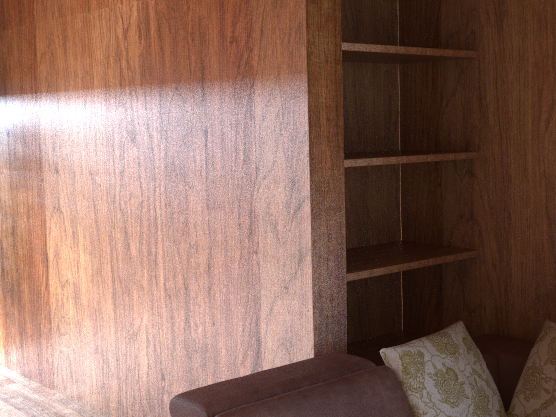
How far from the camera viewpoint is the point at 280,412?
7.64ft

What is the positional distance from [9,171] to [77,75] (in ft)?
3.01

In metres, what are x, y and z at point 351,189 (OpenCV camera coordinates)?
(0.29, -0.08, 3.46)

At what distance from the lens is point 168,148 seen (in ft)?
11.2

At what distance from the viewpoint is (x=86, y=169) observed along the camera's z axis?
3.97m

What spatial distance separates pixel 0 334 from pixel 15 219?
2.29ft

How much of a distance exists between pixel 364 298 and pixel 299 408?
1.23m

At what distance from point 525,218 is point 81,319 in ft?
6.87

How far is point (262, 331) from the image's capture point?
3041 millimetres

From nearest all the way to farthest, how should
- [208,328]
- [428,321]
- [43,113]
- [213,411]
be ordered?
[213,411]
[208,328]
[428,321]
[43,113]

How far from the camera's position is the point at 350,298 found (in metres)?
3.49

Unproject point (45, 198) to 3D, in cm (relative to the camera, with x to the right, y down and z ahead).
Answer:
(-109, -5, 432)

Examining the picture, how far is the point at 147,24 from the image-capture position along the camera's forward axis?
11.4 ft

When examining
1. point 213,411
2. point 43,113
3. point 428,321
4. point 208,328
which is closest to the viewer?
point 213,411

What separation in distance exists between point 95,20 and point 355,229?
4.62 feet

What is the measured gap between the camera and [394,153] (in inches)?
129

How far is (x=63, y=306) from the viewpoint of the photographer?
168 inches

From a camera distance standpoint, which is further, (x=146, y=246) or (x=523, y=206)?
(x=146, y=246)

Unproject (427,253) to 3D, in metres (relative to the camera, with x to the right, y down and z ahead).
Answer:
(0.56, 0.17, 3.28)

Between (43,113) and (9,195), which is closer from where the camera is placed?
(43,113)

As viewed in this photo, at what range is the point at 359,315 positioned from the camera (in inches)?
139

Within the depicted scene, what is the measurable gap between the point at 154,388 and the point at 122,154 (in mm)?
965

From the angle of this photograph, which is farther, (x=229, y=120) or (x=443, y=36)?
(x=443, y=36)
